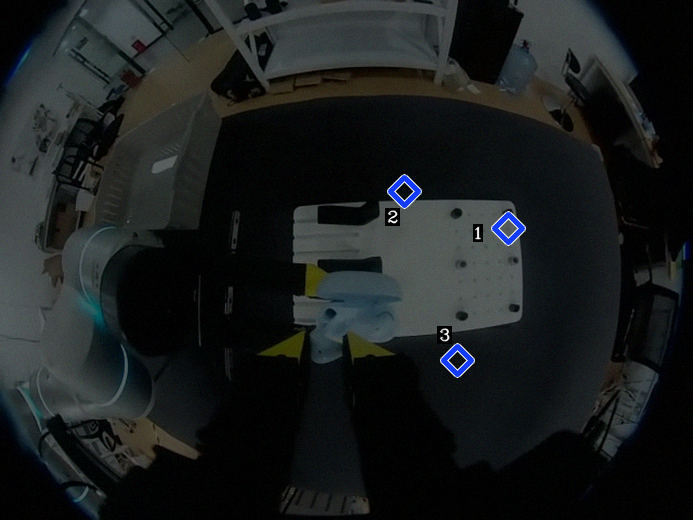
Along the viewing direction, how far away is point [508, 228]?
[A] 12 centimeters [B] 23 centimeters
B
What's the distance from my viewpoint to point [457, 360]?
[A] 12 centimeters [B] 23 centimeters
B
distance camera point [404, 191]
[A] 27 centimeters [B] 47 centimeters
A
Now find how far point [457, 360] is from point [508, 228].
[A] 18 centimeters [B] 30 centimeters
A
